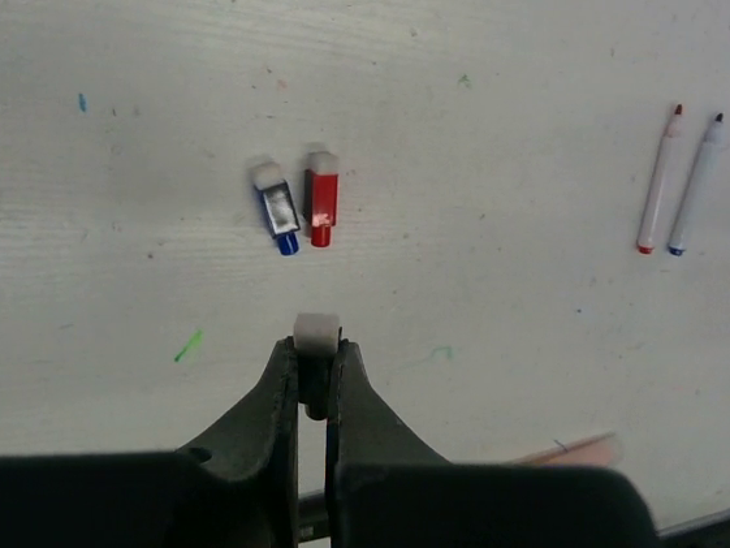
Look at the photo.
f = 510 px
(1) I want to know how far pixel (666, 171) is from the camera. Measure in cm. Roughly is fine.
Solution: Approx. 30 cm.
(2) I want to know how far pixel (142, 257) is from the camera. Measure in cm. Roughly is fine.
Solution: Approx. 21 cm.
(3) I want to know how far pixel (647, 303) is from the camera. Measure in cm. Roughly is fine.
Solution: Approx. 35 cm.
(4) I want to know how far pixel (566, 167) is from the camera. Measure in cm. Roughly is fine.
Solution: Approx. 27 cm.
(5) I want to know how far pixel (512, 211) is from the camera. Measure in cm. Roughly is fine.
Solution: Approx. 27 cm.
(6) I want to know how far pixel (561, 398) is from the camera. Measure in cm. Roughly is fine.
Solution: Approx. 36 cm.
